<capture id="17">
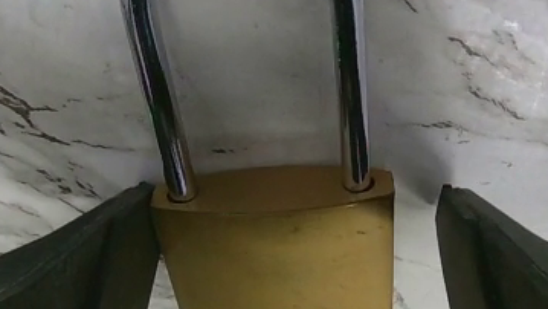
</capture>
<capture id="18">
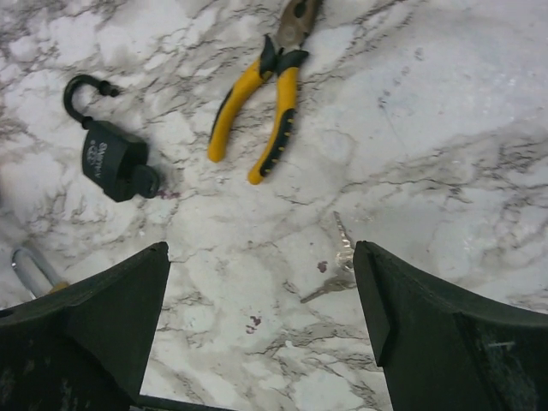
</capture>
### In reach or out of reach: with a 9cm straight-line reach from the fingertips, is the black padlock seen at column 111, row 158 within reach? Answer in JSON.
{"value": false}

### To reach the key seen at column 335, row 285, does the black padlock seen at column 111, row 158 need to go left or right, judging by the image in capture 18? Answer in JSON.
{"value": "right"}

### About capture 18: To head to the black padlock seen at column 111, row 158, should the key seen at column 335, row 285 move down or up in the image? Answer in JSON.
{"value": "up"}

